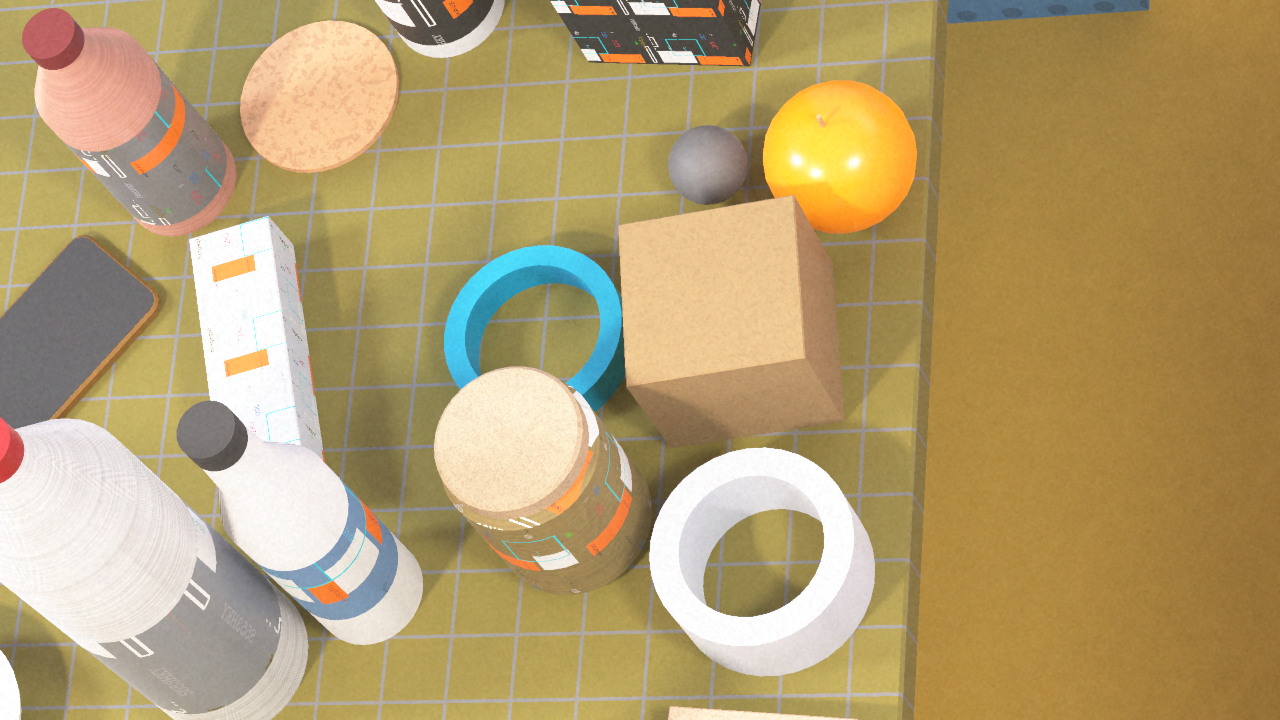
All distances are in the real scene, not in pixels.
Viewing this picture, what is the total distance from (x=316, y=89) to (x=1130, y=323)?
2.391 feet

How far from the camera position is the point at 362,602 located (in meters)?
1.95

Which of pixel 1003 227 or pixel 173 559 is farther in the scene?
pixel 1003 227

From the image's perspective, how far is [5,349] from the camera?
6.956ft

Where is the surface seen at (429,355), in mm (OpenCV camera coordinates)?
(-114, -2, 2052)

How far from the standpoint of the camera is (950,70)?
9.001 feet

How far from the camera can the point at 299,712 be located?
6.526ft

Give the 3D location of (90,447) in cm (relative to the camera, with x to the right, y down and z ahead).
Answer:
(-26.1, 4.2, 179.1)

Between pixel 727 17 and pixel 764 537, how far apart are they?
0.28 m

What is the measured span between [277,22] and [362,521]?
378 millimetres

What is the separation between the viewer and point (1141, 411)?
8.521 feet

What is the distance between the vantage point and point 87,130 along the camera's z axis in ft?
6.60

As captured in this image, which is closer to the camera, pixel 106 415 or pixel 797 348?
pixel 797 348

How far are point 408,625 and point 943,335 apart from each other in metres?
0.77

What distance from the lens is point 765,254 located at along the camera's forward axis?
1.92 meters

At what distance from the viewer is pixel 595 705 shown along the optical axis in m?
1.94

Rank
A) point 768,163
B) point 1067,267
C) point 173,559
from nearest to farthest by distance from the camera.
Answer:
1. point 173,559
2. point 768,163
3. point 1067,267
